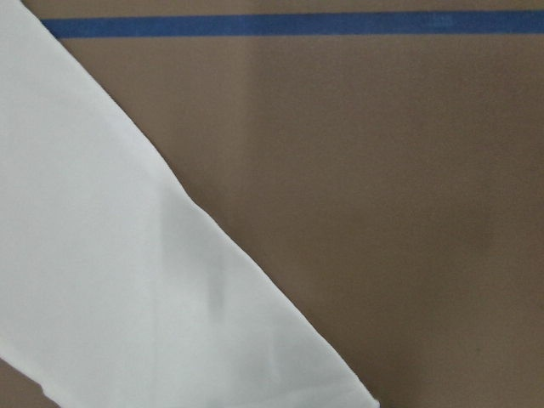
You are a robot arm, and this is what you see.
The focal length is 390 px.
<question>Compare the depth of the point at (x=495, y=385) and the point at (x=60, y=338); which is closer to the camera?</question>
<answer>Going with the point at (x=495, y=385).</answer>
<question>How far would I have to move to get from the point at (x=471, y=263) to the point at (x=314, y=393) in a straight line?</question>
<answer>About 10 cm, straight-line.</answer>
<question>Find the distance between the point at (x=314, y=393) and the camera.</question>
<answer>Depth: 20 cm.</answer>
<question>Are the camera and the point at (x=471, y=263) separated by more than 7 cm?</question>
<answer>yes</answer>
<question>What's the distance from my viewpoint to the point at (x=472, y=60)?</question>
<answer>That's 18 cm.</answer>
